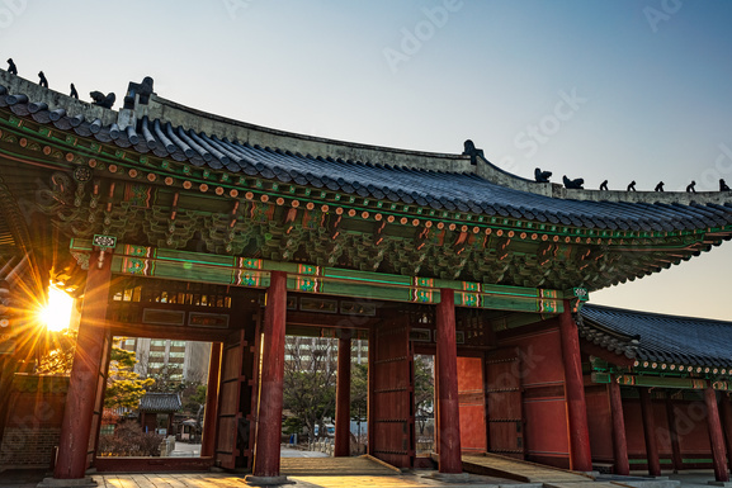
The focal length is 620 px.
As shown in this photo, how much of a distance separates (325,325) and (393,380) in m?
2.29

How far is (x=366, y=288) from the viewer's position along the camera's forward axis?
12.9 m

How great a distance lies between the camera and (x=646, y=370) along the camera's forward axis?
15100 millimetres

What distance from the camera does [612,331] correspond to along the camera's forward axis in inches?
586

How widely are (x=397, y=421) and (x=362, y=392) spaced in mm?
36618

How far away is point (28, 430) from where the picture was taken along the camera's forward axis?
14351mm

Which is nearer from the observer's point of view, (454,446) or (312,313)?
(454,446)

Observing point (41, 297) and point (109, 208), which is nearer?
point (109, 208)

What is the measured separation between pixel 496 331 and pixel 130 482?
9.53m

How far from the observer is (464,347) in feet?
54.8

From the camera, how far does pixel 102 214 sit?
10602 mm

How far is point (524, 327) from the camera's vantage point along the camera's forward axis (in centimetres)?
1543

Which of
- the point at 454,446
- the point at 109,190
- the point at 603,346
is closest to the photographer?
the point at 109,190

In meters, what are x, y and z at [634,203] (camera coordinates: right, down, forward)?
(6.97, -1.07, 15.87)

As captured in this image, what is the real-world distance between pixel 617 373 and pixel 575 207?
163 inches

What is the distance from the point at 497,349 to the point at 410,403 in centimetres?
362

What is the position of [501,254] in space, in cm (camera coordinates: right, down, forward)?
(293, 20, 1330)

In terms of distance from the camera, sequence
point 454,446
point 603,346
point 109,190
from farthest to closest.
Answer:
point 603,346, point 454,446, point 109,190

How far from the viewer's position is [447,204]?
1143cm

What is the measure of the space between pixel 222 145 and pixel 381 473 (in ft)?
26.6

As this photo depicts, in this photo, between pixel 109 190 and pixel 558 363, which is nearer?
pixel 109 190

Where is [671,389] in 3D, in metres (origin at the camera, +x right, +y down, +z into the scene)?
(8.48, 4.01, 17.36)

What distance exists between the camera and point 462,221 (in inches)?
465
